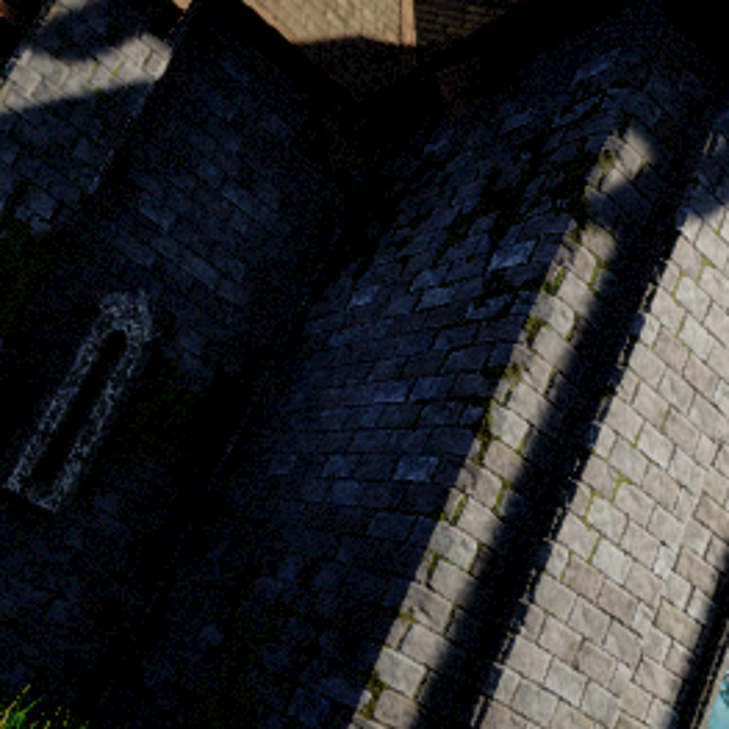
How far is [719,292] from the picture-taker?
5937 millimetres

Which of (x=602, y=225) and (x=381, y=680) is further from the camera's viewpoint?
(x=602, y=225)

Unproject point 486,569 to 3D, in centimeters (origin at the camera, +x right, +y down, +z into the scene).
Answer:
(65, 116, 498)

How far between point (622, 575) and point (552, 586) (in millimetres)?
539

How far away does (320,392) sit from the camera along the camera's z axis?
673 centimetres

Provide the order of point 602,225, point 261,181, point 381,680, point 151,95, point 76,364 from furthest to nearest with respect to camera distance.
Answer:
point 261,181 → point 151,95 → point 76,364 → point 602,225 → point 381,680

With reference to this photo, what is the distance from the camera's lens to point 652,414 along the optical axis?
5524 mm

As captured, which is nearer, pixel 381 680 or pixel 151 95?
pixel 381 680

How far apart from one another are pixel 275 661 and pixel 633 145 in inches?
150

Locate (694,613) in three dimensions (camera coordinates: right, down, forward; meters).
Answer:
(2.07, 1.63, 5.95)

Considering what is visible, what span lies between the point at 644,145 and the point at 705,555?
103 inches

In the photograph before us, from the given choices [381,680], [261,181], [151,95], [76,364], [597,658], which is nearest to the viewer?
[381,680]

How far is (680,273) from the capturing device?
18.9ft

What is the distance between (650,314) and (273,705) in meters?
3.17

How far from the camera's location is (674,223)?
19.0ft

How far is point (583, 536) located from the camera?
5.14m

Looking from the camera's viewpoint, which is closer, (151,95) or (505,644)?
(505,644)

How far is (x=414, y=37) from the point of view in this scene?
9.84 meters

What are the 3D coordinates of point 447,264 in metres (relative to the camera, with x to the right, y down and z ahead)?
(0.52, -0.65, 6.35)

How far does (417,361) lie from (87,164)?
2999mm

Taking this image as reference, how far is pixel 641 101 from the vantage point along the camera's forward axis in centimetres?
597

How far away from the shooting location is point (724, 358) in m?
5.93

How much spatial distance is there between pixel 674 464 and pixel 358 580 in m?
2.04
